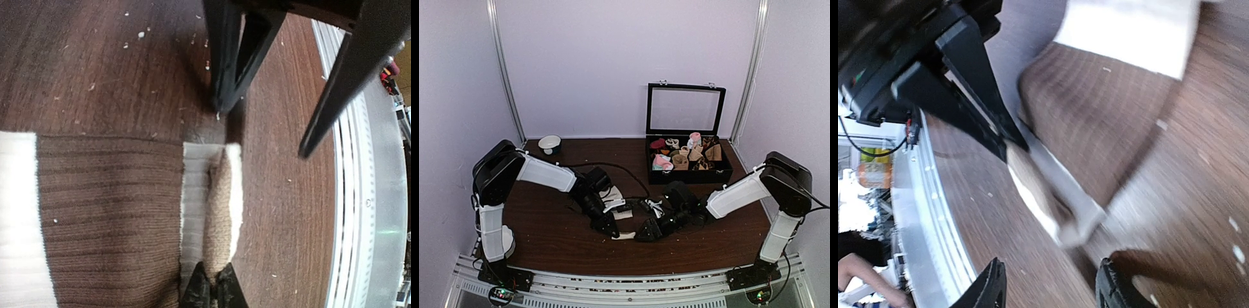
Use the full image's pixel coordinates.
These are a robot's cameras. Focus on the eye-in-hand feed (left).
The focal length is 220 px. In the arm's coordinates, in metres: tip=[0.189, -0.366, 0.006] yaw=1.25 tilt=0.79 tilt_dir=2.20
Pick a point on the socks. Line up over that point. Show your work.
Socks: at (109, 225)
Going straight down, the gripper lands at: (207, 269)
Offset right in the image ~ -0.047 m
Offset up in the image ~ 0.023 m
Image right, in the arm's axes = (cos(yaw), sin(yaw)) = (cos(1.25), sin(1.25)) = (0.315, 0.949)
Image up, in the arm's axes = (-sin(yaw), cos(yaw)) = (-0.949, 0.315)
Move = offset right * image right + offset up * image up = -0.047 * (0.315, 0.949) + 0.023 * (-0.949, 0.315) = (-0.037, -0.037) m
New position = tip + move = (0.189, -0.366) + (-0.037, -0.037) = (0.152, -0.403) m
Distance to move = sqrt((-0.037)**2 + (-0.037)**2) = 0.052 m
Already lined up (within 0.02 m)? 0.052 >= 0.02, so no
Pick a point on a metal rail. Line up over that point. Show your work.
Metal rail: at (373, 193)
Going straight down, the gripper lands at: (207, 269)
Offset right in the image ~ 0.256 m
Offset up in the image ~ 0.036 m
Image right, in the arm's axes = (cos(yaw), sin(yaw)) = (cos(1.25), sin(1.25)) = (0.315, 0.949)
Image up, in the arm's axes = (-sin(yaw), cos(yaw)) = (-0.949, 0.315)
Move = offset right * image right + offset up * image up = 0.256 * (0.315, 0.949) + 0.036 * (-0.949, 0.315) = (0.046, 0.254) m
New position = tip + move = (0.189, -0.366) + (0.046, 0.254) = (0.235, -0.112) m
Distance to move = sqrt(0.046**2 + 0.254**2) = 0.258 m
Already lined up (within 0.02 m)? 0.258 >= 0.02, so no
